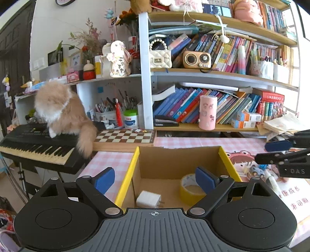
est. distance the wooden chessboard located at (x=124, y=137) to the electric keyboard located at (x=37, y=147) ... 50.4 centimetres
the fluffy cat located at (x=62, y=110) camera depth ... 58.5 centimetres
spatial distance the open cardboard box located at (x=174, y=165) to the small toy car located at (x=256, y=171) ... 25.8 centimetres
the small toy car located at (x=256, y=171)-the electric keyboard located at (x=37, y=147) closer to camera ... The small toy car
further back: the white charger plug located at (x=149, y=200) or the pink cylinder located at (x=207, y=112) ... The pink cylinder
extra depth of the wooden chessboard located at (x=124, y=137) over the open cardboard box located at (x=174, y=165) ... 20.6 centimetres
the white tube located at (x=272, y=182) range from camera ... 31.6 centimetres
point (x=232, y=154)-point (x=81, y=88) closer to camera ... Point (x=232, y=154)
